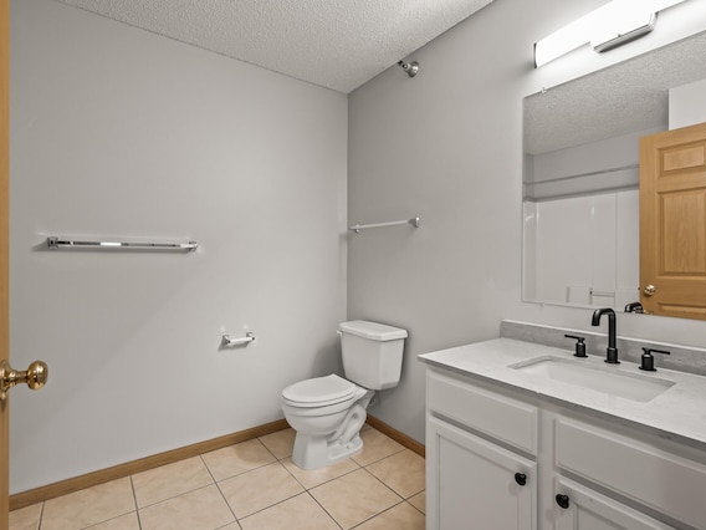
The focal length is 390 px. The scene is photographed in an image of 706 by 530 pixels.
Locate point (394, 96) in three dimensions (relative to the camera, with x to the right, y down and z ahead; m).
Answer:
(0.27, -1.09, 2.49)

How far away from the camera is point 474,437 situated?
4.28ft

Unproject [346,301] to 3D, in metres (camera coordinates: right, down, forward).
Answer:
(-0.05, 0.28, 2.94)

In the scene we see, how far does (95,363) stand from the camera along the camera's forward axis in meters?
2.06

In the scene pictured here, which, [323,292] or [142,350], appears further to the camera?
[323,292]

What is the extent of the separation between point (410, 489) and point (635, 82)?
205cm

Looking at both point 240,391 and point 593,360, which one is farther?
point 240,391

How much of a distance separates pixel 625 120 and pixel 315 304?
6.80ft

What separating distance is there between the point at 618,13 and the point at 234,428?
285 cm

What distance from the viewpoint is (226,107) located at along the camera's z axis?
244 centimetres

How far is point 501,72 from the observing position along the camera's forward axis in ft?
6.05

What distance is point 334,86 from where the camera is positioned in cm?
280

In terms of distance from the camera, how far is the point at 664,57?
4.34ft

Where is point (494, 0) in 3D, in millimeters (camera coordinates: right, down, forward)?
(685, -1280, 1848)

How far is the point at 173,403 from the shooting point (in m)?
2.27

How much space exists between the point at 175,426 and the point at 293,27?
2.35 m

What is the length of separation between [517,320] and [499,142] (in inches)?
33.9

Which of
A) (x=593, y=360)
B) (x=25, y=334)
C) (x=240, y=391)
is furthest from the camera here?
(x=240, y=391)

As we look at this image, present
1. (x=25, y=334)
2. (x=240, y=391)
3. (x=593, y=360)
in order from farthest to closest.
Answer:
(x=240, y=391)
(x=25, y=334)
(x=593, y=360)

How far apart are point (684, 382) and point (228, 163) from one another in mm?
2424

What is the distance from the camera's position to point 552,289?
1640 millimetres

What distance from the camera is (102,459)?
2.08 meters
